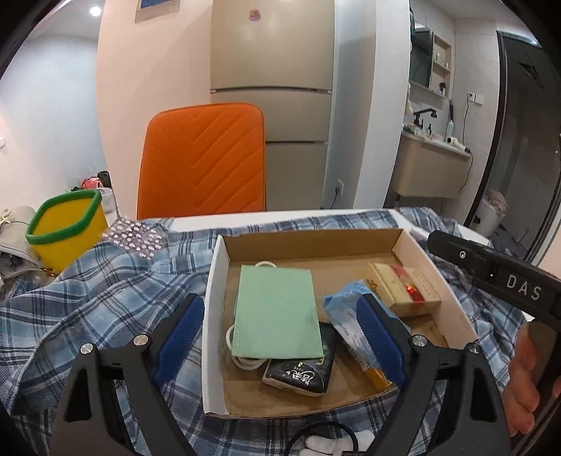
Operator: How far is it from the spot at <105, 318> over to the spot at <170, 324>? Measure in cm. Leave out the unit.
Robot: 12.9
Operator: Find the depth of the spot at <194, 233>. Measure in cm. Leave out the unit.
Robot: 29.4
Operator: What's the camera depth reading for the spot at <345, 77>? Measure in cm. Leave out the unit.
Robot: 105.4
